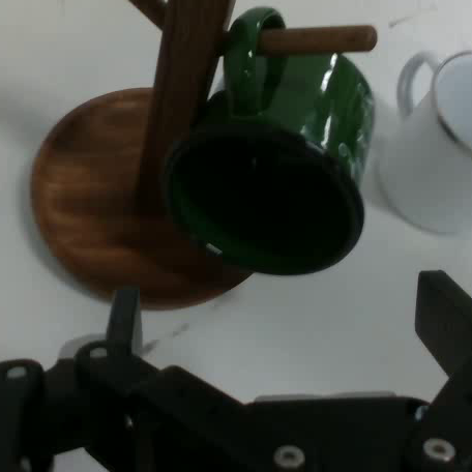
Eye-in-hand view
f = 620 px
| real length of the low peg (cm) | 4.4 |
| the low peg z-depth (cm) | 23.8 |
